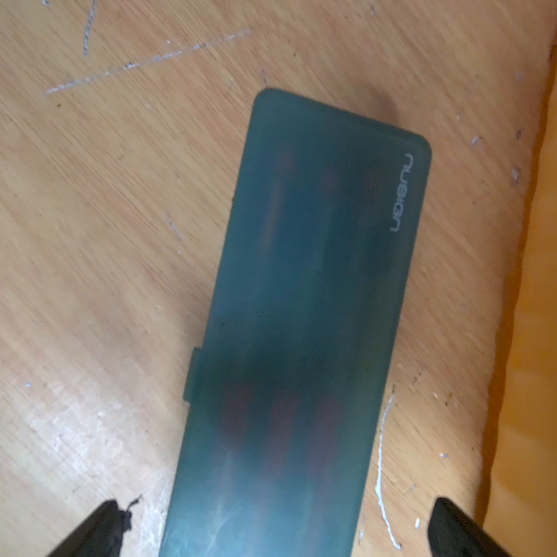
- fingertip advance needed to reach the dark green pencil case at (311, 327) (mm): 51
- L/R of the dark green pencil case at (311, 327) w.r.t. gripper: right
